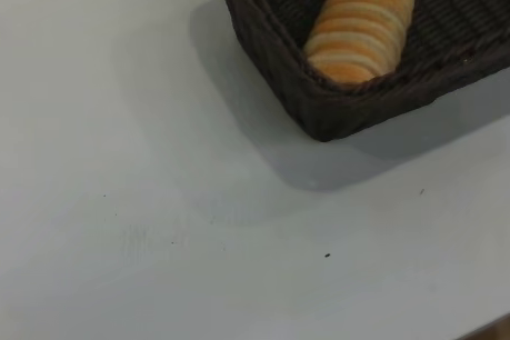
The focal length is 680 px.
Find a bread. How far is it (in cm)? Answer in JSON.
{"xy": [357, 37], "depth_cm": 45.8}
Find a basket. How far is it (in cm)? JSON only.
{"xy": [478, 25], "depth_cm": 54.7}
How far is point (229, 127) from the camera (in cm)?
51.4
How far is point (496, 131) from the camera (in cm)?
51.5
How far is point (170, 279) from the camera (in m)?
0.460
